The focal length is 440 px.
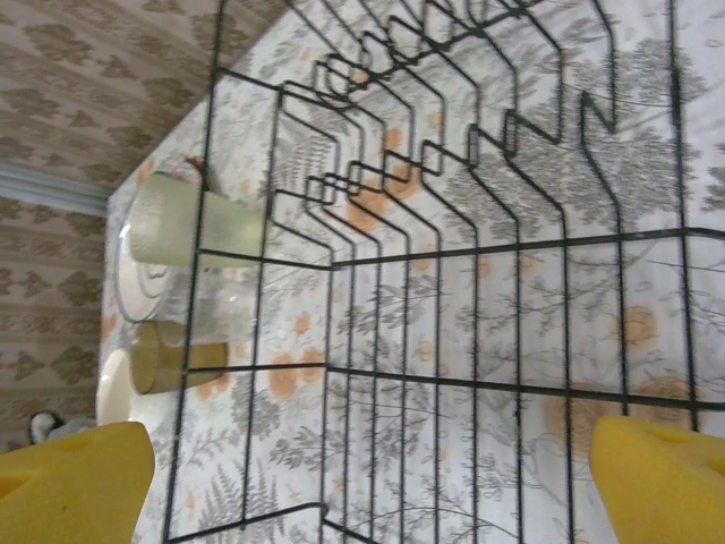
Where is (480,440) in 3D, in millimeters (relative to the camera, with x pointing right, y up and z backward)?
(71, -104, -271)

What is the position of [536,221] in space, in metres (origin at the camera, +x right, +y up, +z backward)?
(0.103, 0.030, -0.266)

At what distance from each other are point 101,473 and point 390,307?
0.264 m

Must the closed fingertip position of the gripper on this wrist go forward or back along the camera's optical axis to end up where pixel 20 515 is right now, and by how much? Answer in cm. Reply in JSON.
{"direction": "back", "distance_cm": 3.2}

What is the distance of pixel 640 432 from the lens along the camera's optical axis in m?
0.080

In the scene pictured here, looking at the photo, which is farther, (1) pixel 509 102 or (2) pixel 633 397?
(1) pixel 509 102

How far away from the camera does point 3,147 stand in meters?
0.723

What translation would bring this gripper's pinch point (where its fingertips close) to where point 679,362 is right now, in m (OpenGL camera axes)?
(0.148, -0.008, -0.116)

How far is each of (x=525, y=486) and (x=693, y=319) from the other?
12.6cm

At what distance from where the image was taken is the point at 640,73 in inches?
9.34

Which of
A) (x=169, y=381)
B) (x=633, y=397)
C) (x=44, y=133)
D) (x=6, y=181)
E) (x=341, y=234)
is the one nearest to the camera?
(x=633, y=397)

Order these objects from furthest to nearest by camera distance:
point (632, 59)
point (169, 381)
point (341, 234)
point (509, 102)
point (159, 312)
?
point (159, 312) → point (169, 381) → point (341, 234) → point (509, 102) → point (632, 59)

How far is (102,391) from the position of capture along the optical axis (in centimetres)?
55.6

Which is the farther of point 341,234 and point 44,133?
point 44,133

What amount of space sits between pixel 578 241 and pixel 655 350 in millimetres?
68

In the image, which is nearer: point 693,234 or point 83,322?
point 693,234

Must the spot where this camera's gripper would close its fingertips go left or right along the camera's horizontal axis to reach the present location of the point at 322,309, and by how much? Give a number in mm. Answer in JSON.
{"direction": "left", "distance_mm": 39}

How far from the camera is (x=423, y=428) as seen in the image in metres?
0.300

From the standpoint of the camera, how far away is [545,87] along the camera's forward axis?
273 mm

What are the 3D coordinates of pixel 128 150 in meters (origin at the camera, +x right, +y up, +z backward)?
(-0.414, 0.212, -0.766)

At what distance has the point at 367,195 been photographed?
1.200 ft

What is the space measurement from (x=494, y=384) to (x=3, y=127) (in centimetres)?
81.2

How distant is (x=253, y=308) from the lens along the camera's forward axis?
1.502ft

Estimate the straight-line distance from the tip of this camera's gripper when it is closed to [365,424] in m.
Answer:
0.254

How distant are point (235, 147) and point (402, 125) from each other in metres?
0.259

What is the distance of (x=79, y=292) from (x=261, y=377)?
1.937ft

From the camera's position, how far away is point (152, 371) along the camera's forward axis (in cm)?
41.4
